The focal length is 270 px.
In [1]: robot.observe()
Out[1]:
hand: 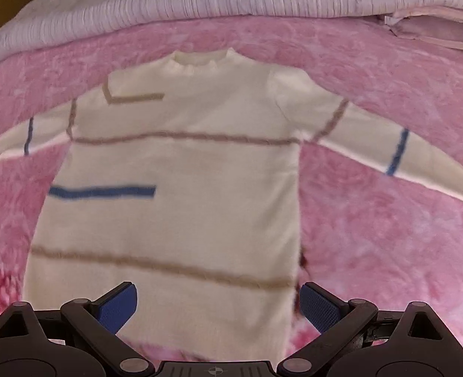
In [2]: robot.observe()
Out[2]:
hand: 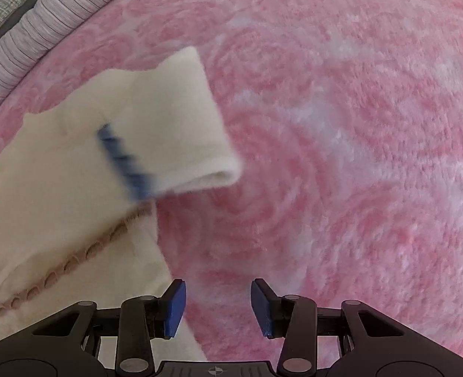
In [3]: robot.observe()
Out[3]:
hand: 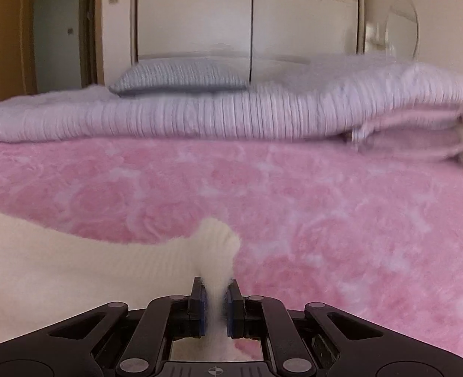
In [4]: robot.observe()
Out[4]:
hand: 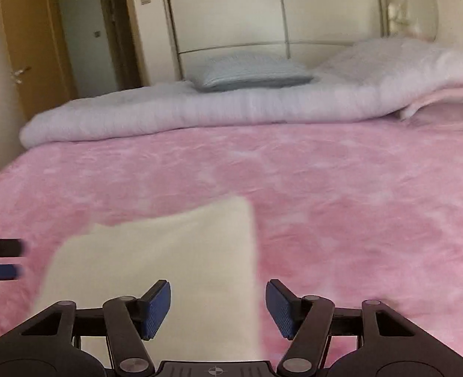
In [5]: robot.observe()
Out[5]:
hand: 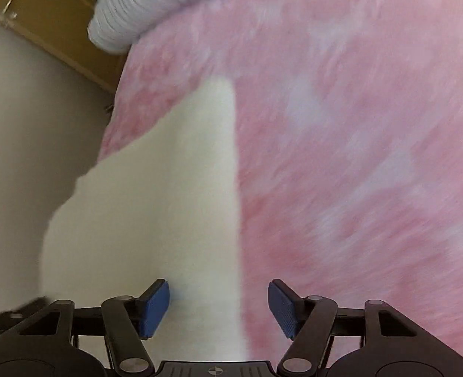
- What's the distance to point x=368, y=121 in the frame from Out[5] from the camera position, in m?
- 0.230 m
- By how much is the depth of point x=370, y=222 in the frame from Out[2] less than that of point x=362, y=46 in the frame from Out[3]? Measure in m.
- 1.367 m
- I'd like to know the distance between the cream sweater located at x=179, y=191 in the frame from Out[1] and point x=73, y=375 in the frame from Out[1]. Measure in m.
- 0.363 m
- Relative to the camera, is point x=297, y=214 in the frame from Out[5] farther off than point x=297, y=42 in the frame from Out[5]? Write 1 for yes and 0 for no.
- 0
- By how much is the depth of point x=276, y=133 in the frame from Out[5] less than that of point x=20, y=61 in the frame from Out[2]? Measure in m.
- 0.118 m
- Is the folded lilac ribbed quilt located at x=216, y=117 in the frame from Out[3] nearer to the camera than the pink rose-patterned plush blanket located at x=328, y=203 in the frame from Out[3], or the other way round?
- the pink rose-patterned plush blanket
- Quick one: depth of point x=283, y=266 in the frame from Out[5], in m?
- 0.218 m
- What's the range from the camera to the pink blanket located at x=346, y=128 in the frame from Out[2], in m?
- 0.186 m
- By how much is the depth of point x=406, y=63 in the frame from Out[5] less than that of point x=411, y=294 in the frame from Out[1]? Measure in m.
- 0.073 m
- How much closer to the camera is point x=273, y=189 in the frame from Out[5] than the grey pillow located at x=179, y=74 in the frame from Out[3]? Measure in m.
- 0.448 m
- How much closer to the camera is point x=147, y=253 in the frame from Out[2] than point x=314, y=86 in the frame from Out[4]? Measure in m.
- 0.569 m
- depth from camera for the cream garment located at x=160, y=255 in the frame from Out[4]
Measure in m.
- 0.289 m
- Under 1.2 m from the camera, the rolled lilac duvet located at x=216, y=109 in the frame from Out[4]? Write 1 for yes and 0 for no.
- 1
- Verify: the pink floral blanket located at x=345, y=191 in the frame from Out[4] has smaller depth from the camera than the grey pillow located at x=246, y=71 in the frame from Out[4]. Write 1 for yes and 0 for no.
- 1
